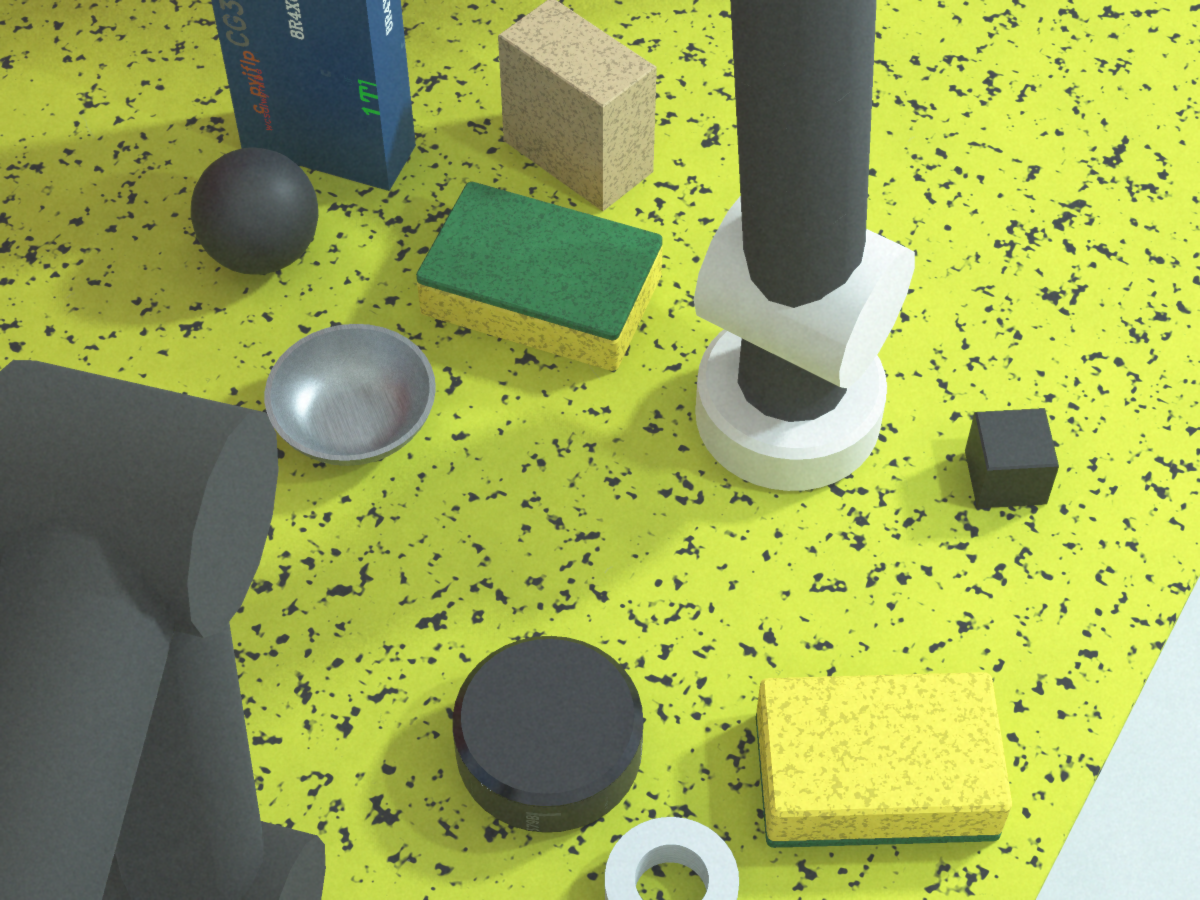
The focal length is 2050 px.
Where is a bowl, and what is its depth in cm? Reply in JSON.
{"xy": [350, 394], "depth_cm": 105.1}
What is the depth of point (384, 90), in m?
1.083
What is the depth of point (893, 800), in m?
0.887
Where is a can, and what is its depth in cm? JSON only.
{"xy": [548, 733], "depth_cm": 90.5}
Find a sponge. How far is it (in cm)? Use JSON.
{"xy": [540, 275], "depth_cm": 106.0}
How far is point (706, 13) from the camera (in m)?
1.219
